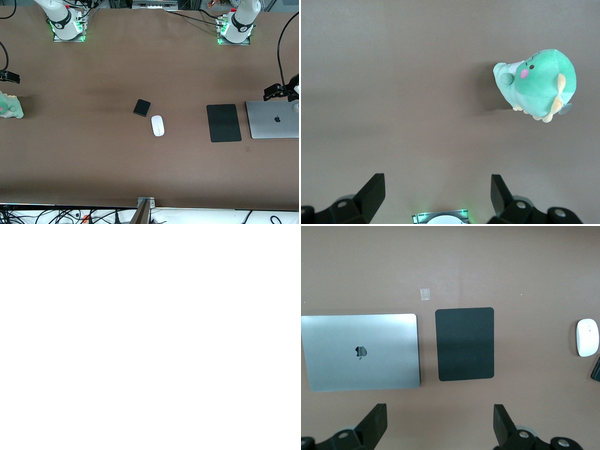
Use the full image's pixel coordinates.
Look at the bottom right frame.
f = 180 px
Query: Suppose you drive the end effector forward by 20 cm. Would you still come up short of the closed silver laptop @ (362, 352)?
Result: yep
Query: The closed silver laptop @ (362, 352) — how much sideways and how much up or down to line up? Round it.
Result: left 23 cm, up 0 cm
